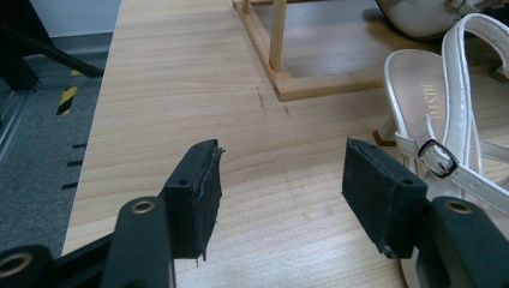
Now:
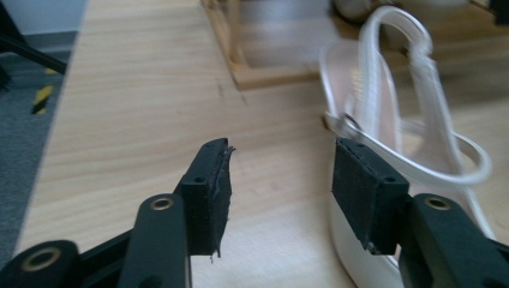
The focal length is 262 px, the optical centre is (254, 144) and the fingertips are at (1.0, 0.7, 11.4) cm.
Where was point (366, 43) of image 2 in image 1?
[449, 54]
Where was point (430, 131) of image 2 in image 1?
out of view
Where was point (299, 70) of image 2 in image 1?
[345, 79]
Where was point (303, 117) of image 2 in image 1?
[353, 131]
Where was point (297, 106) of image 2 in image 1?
[345, 119]
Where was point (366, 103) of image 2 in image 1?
[451, 125]
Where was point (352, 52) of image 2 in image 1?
[422, 64]
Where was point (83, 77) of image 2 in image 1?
[117, 84]
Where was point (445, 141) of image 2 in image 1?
out of view
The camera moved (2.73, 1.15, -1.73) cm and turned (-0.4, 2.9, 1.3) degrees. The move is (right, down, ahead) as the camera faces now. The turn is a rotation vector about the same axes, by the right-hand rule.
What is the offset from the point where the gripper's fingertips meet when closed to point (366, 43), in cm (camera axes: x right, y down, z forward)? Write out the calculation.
Match in image 1: (449, 54)
Lens distortion: small
With the camera's turn undone = (449, 54) rotated by (0.4, -2.9, -1.3) degrees = (428, 51)
Shift in x = 428 - 366 = 62 px
Pixels from centre = 428 - 254 = 174 px
Depth = (focal length · move right - pixels from centre · move ahead) / shift = (262 · 2.73 - 174 · (-1.73)) / 62 = (715.26 - (-301.02)) / 62 = 1016.28 / 62 = 16.4 cm
Right of the camera = (x - centre x) · depth / focal length = (366 - 254) · 16.4 / 262 = 7.0 cm
Down from the camera = (y - centre y) · depth / focal length = (43 - 144) · 16.4 / 262 = -6.3 cm
Offset = (right, down, depth) - fingertips = (7.0, -6.3, 16.4) - (1.0, 0.7, 11.4) = (6.0, -7.0, 5.0) cm
If I closed now, would that point be between the fingertips? no
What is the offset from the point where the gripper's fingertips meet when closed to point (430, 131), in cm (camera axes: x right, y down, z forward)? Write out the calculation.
Match in image 1: out of view, so can't triangulate
Depth by eye ≈ 16.1 cm
Right of the camera = (x - centre x) · depth / focal length = (430 - 254) · 16.1 / 262 = 10.8 cm
Down from the camera = (y - centre y) · depth / focal length = (131 - 144) · 16.1 / 262 = -0.8 cm
Offset = (right, down, depth) - fingertips = (10.8, -0.8, 16.1) - (1.0, 0.7, 11.4) = (9.8, -1.5, 4.7) cm
If I closed now, would that point be between the fingertips? no
